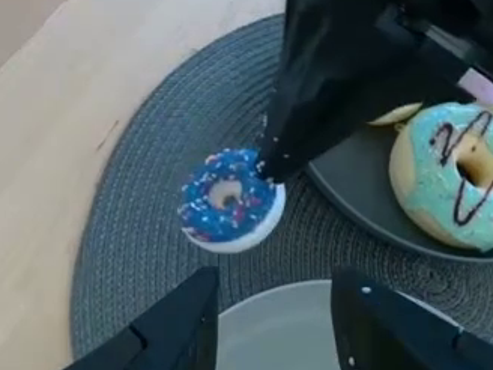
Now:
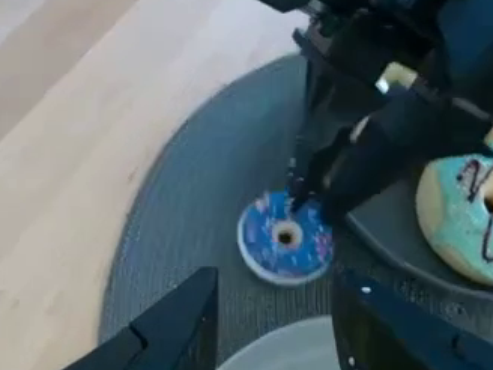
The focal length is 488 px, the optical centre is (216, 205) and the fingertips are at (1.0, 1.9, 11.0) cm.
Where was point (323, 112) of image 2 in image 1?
[306, 60]
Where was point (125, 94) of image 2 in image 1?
[93, 60]
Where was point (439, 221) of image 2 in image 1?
[412, 186]
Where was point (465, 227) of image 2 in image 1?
[437, 192]
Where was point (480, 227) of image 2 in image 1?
[452, 191]
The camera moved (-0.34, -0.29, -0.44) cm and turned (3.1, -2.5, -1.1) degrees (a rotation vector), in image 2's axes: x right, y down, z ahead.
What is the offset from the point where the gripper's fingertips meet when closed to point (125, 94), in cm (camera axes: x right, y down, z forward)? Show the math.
Match in image 1: (93, 60)
Lens distortion: small
Without the rotation = (93, 60) rotated by (-3.1, 2.5, 1.1) degrees = (119, 88)
Disparity in x = 119 − 125 = -6 px, too small to triangulate
Depth ≈ 29.3 cm
Right of the camera = (x − centre x) × depth ÷ focal length = (125 − 216) × 29.3 ÷ 488 = -5.5 cm
Down from the camera = (y − centre y) × depth ÷ focal length = (94 − 205) × 29.3 ÷ 488 = -6.7 cm
From the fingertips = (right, down, depth) − fingertips = (-5.5, -6.7, 29.3) − (1.0, 1.9, 11.0) = (-6.5, -8.6, 18.3) cm
If I closed now, would that point be between the fingertips? no
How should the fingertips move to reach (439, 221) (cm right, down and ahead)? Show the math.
Match in image 1: (412, 186)
Lens distortion: small
Without the rotation = (412, 186) rotated by (-3.1, 2.5, 1.1) degrees = (437, 216)
Disparity in y = 216 − 221 = -5 px, too small to triangulate
Depth ≈ 25.1 cm
Right of the camera ≈ 11.6 cm
Down from the camera ≈ 0.9 cm
From the fingertips = (right, down, depth) − fingertips = (11.6, 0.9, 25.1) − (1.0, 1.9, 11.0) = (10.6, -1.0, 14.1) cm
If I closed now, would that point be between the fingertips? no
